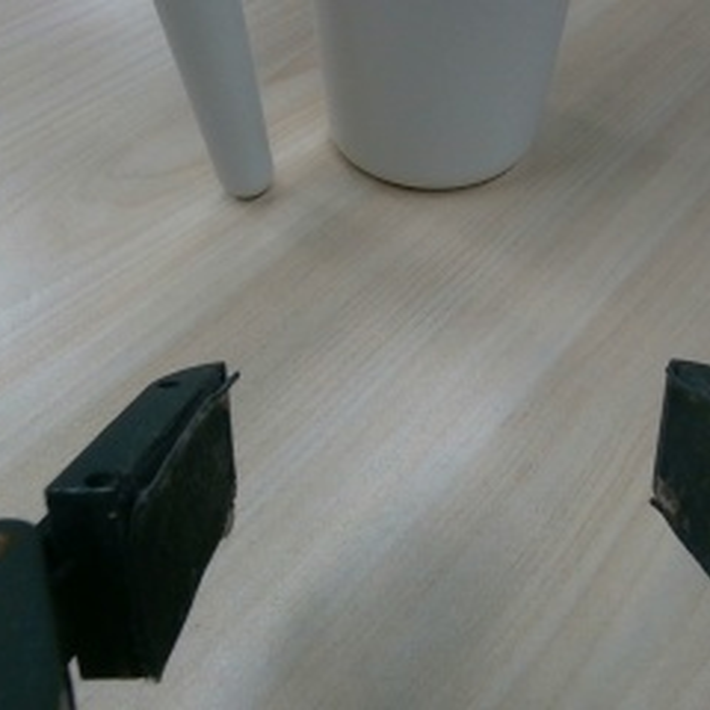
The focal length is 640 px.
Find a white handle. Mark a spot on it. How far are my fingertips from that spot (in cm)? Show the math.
Where the fingertips would meet: pixel (451, 397), depth ≈ 11.4 cm
White handle: pixel (229, 96), depth ≈ 17.0 cm
Forward = object depth − fingertip depth = 17.0 − 11.4 = 5.6 cm
Right of the fingertips ≈ -5.4 cm
Down from the fingertips ≈ -7.6 cm
Distance = √(forward² + right² + down²) = √(5.6² + (-5.4)² + (-7.6)²) = 10.9 cm
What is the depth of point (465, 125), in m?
0.182
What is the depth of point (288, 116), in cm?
22.7
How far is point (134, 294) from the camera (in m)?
0.180
